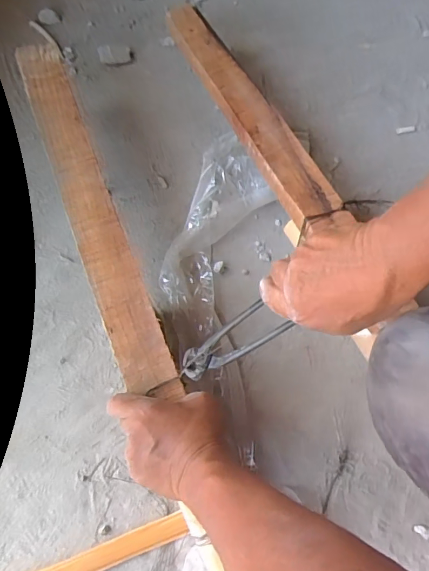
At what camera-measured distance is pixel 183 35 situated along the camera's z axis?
61.3cm

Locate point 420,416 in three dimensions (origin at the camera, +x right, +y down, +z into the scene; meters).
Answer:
(0.175, 0.111, 0.367)

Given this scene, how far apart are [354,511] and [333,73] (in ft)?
2.086

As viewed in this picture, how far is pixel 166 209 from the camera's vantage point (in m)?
0.632

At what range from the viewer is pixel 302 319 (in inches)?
13.90

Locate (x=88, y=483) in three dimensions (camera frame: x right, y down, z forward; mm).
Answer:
(-148, 233, 509)

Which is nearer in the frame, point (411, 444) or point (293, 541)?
point (293, 541)

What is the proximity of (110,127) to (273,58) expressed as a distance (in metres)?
0.289

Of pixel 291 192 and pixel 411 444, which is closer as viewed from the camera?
pixel 411 444

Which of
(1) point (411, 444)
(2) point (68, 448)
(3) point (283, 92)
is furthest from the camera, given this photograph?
(3) point (283, 92)

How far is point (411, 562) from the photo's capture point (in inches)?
19.05

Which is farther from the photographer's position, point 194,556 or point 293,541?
point 194,556

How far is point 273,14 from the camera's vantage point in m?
0.737

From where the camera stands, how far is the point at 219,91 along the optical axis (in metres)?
0.594

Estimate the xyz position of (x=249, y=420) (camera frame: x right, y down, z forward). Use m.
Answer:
(0.044, 0.168, 0.542)

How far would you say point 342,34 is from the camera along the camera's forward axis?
2.352ft

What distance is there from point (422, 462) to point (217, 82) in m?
0.515

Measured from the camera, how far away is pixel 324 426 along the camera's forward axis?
1.764 feet

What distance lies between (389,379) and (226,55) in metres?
0.478

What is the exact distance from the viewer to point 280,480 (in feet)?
1.694

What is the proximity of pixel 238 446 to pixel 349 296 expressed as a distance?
292mm

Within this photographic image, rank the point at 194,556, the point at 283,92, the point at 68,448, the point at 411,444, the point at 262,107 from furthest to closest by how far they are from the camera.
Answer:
the point at 283,92, the point at 262,107, the point at 68,448, the point at 194,556, the point at 411,444

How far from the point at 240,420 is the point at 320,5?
69.1 cm
